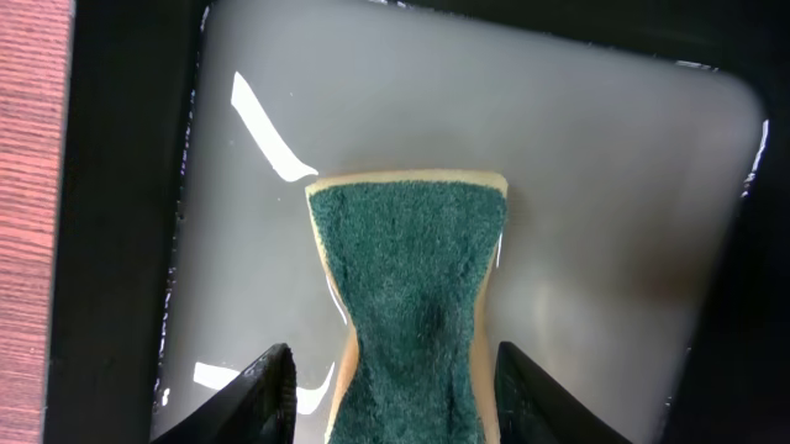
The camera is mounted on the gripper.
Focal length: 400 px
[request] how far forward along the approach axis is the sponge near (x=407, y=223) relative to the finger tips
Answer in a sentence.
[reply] The gripper's remaining advance to be level with the sponge near (x=407, y=223) is 22 millimetres.
